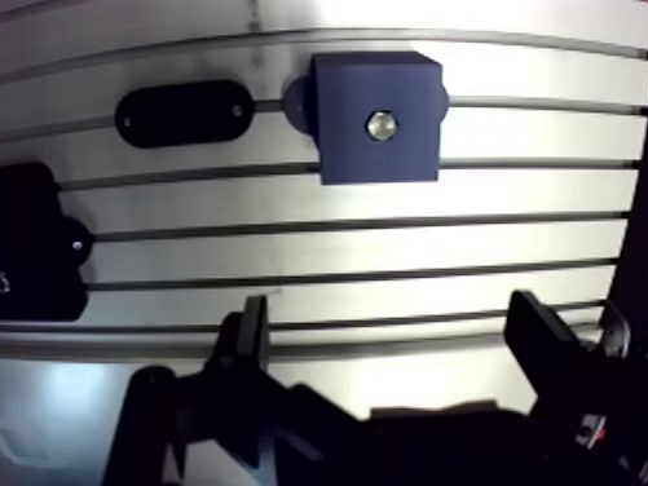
Between pixel (101, 325) and pixel (95, 157), the object deeper in the scene is pixel (101, 325).
By my estimate, pixel (534, 220) is 40.7 centimeters from the camera.
Between pixel (467, 136) and pixel (512, 397), the one lying at greater depth is pixel (512, 397).
The range from the camera to pixel (70, 160) is 35.9 centimeters.
The distance separating pixel (392, 212) and pixel (101, 325) is roughly 29.1 centimeters.
The distance between the lens and pixel (392, 212) is 39.5 centimeters.
Pixel (70, 160) and pixel (467, 136) sit about 31.5 centimeters from each other.
